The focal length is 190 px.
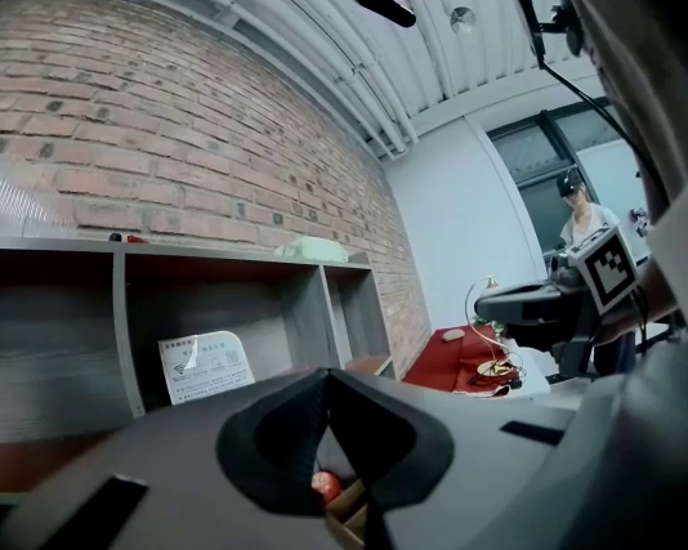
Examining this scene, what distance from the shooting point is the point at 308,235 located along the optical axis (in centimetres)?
61.1

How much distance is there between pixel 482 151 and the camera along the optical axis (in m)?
1.604

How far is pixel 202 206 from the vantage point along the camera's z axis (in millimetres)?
333

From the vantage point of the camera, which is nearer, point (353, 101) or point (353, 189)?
point (353, 189)

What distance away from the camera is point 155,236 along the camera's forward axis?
0.244 m

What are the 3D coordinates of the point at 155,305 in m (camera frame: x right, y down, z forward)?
(-0.289, 0.049, 0.219)

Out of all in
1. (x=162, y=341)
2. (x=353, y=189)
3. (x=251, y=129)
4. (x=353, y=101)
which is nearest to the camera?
(x=162, y=341)

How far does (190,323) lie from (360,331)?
478 mm

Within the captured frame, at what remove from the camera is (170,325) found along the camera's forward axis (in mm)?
233

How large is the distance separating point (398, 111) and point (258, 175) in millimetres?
1518

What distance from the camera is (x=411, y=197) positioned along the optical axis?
201.5cm

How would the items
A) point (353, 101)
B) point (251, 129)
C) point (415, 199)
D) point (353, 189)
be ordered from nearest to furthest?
point (251, 129), point (353, 189), point (353, 101), point (415, 199)

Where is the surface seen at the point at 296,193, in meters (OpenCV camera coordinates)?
(-0.157, -0.278, 0.618)

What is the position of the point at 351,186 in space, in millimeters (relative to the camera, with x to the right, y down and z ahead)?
(46, -511, 1060)

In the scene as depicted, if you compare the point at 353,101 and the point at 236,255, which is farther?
the point at 353,101

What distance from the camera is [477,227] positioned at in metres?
1.669

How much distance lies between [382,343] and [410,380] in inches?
18.84

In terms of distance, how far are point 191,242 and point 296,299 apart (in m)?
0.243

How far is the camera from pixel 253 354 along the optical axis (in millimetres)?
344

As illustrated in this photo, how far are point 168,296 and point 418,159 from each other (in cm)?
248.4

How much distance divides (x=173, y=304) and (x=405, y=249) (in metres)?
1.721

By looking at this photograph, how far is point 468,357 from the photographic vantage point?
0.905 metres

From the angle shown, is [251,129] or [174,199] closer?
[174,199]
